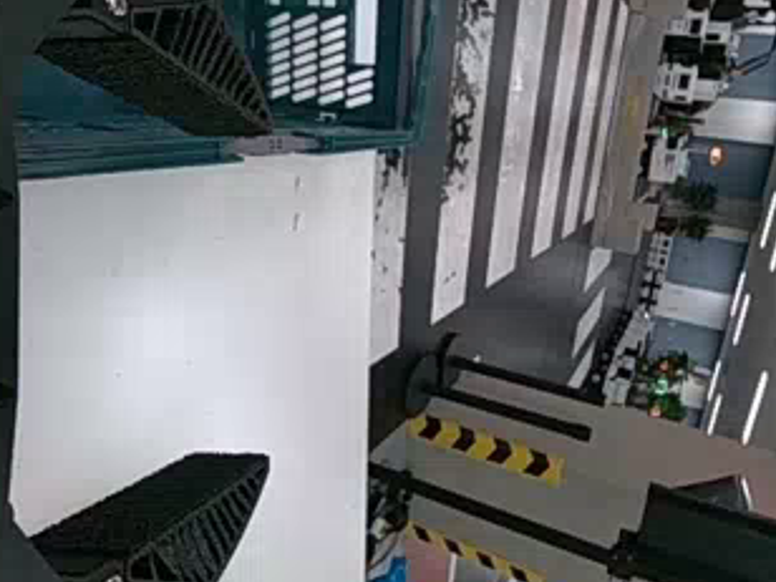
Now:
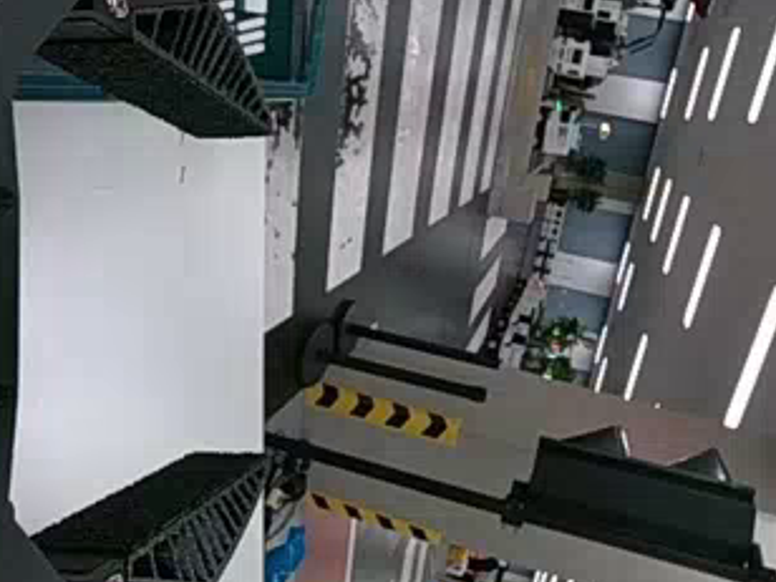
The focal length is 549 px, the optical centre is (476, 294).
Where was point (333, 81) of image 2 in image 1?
[439, 123]
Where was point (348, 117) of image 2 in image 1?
[454, 154]
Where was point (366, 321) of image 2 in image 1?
[468, 353]
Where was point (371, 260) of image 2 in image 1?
[475, 293]
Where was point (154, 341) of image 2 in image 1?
[267, 382]
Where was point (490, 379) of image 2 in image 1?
[594, 417]
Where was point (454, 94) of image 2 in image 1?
[557, 127]
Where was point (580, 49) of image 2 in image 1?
[687, 73]
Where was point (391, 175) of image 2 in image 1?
[495, 209]
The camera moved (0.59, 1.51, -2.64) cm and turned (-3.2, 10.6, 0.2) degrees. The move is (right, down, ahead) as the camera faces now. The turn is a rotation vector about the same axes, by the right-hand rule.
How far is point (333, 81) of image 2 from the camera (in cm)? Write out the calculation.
Same point in image 1: (439, 123)
Lens distortion: small
Corrected for the turn = (439, 123) rotated by (3.2, -10.6, -0.2) degrees = (332, 83)
Disparity in y = 83 - 81 = 2 px, too small to triangulate
Depth ≈ 230.8 cm
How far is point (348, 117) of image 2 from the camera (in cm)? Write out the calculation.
Same point in image 1: (454, 154)
Lens distortion: small
Corrected for the turn = (454, 154) rotated by (3.2, -10.6, -0.2) degrees = (348, 117)
Disparity in x = 348 - 348 = 0 px, too small to triangulate
Depth ≈ 252.3 cm
